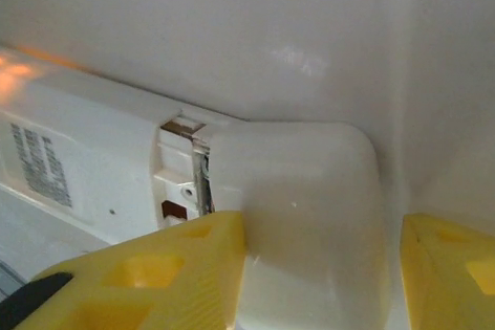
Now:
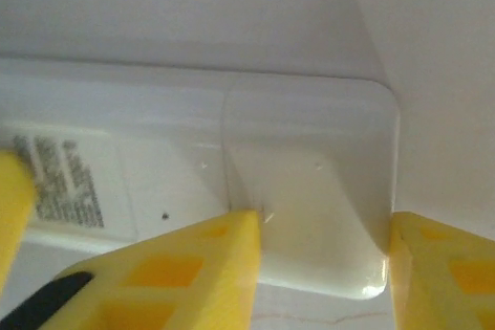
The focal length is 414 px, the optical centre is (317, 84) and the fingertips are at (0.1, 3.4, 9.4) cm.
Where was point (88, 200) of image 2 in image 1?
[60, 185]
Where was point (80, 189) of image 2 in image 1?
[55, 175]
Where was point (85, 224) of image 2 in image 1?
[59, 201]
